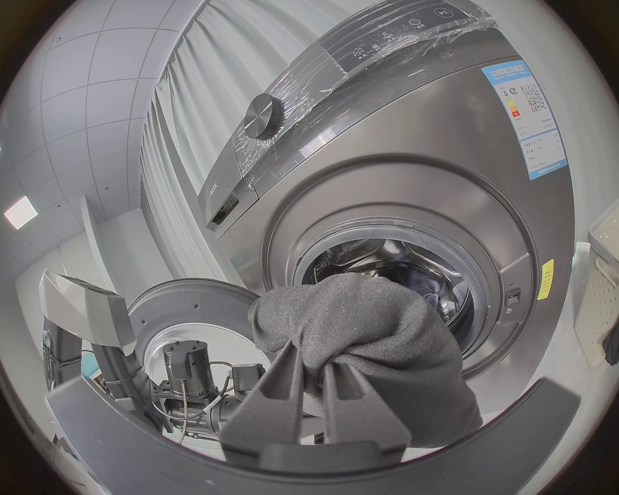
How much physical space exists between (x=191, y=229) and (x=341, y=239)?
1438mm

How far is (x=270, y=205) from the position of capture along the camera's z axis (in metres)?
0.24

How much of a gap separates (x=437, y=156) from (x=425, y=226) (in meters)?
0.07

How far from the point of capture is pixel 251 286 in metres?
0.40

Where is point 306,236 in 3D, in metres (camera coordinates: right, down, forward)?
(-0.006, -0.017, 0.251)

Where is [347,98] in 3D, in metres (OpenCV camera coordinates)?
(0.037, -0.147, 0.129)

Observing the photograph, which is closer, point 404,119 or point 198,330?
point 404,119

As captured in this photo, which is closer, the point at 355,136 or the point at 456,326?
the point at 355,136

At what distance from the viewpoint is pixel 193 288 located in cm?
27.8

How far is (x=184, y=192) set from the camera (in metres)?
1.12

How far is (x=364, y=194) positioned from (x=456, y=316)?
295mm

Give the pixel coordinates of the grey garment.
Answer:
(368, 335)

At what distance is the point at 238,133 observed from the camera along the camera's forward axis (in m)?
0.22

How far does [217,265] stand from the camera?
120.1cm

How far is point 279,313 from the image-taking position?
8.6cm

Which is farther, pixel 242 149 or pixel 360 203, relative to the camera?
pixel 242 149

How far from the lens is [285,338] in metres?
0.09

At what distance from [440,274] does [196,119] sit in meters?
1.71
